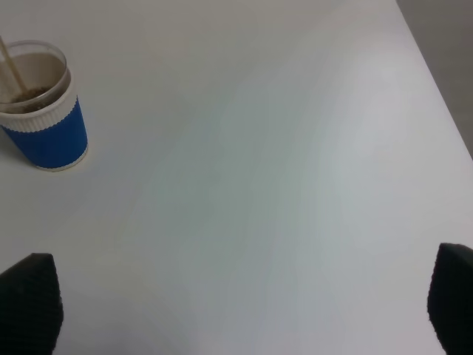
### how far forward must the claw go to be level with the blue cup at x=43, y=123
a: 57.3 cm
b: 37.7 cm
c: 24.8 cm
c: 24.8 cm

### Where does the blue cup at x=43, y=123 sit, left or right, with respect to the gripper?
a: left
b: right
a: left

